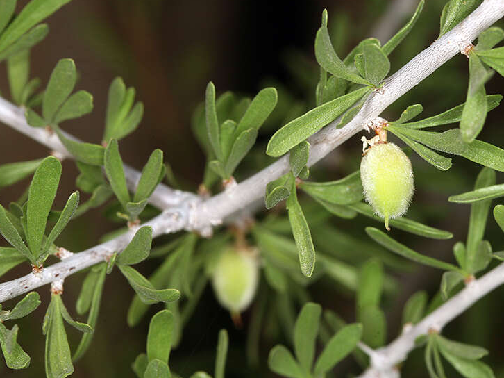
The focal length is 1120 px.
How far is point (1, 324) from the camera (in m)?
0.133
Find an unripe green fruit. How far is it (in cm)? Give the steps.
Pixel: (387, 181)
Opposite edges: (382, 143), (388, 228)
Apparent span = sqrt((388 - 382)**2 + (228 - 143)**2) = 85 px
True span ~ 1.0 cm
Depth = focal length * true span / apparent span = 1120 * 1.0 / 85 = 13.2 cm
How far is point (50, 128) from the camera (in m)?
0.156
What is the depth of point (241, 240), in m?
0.170
